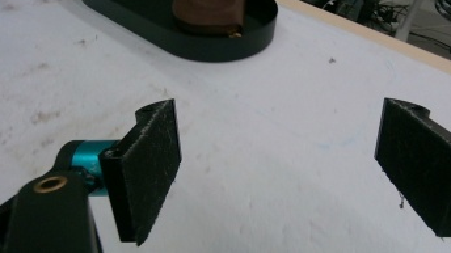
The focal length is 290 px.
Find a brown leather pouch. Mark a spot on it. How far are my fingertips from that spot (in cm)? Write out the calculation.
Where the fingertips would meet: at (277, 148), depth ≈ 11.2 cm
Brown leather pouch: at (207, 1), depth ≈ 33.5 cm
Forward = object depth − fingertip depth = 33.5 − 11.2 = 22.3 cm
Right of the fingertips ≈ -6.5 cm
Down from the fingertips ≈ -16.0 cm
Distance = √(forward² + right² + down²) = √(22.3² + (-6.5)² + (-16.0)²) = 28.2 cm
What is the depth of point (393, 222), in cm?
20.0
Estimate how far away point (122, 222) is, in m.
0.075
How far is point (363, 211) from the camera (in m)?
0.203
